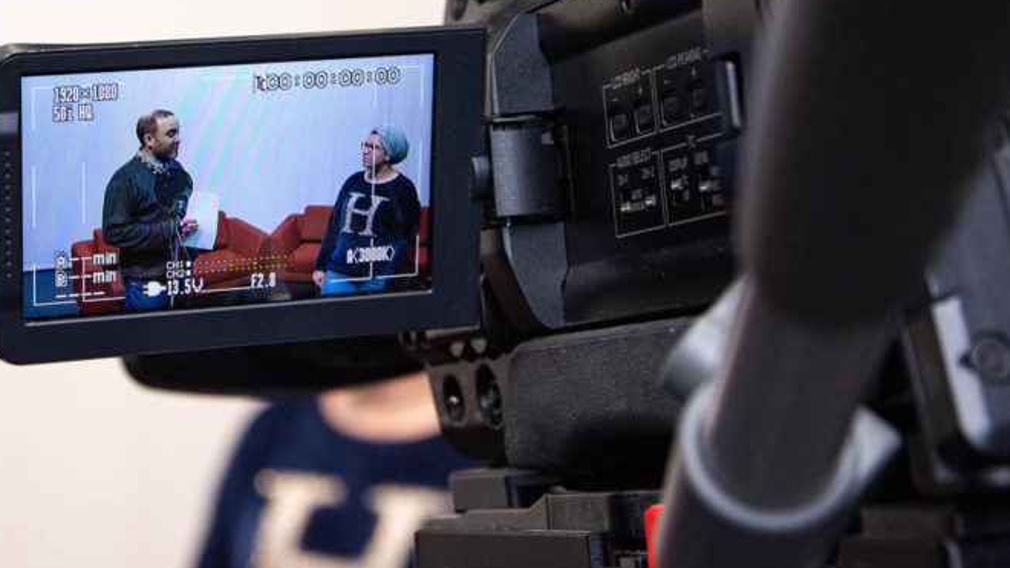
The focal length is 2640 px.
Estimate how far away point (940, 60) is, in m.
0.331
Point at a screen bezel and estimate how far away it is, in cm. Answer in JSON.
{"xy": [234, 319], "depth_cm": 55.4}
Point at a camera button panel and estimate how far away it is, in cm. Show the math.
Position in the image: (666, 143)
Edge pixels: (654, 228), (680, 54)
Span in the image = sqrt((680 - 654)^2 + (228 - 54)^2) = 176 px
True span ≈ 3.7 cm
Depth = focal length * true span / span in the image = 2640 * 3.7 / 176 = 55.5 cm
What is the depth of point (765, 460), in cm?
37.8
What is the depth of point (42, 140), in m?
0.535
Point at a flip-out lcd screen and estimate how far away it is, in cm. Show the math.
Position in the image: (224, 184)
Edge pixels: (23, 202), (432, 164)
Span in the image = sqrt((432 - 23)^2 + (202 - 164)^2) = 411 px
True span ≈ 8.5 cm
Depth = focal length * true span / span in the image = 2640 * 8.5 / 411 = 54.6 cm
